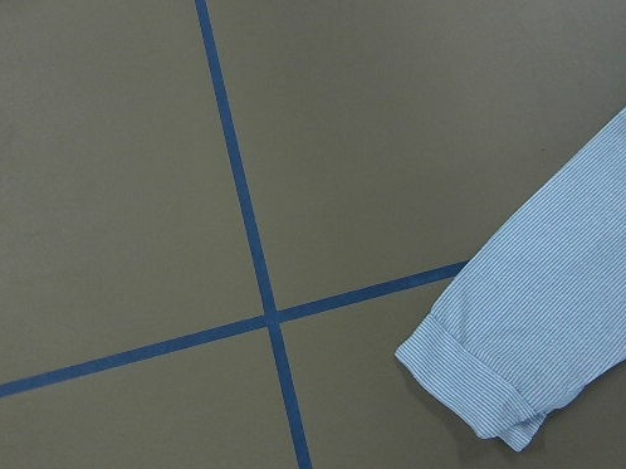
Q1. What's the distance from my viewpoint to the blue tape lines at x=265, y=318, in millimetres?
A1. 477 millimetres.

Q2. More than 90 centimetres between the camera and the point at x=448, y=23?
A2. Nope.

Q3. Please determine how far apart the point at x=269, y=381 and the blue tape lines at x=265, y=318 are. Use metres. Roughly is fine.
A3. 0.05 metres.

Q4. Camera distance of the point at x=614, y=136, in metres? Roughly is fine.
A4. 0.49 metres.

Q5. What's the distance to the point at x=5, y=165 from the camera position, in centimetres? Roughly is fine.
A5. 53 centimetres.

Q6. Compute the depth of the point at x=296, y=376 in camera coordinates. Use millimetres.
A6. 464 millimetres.

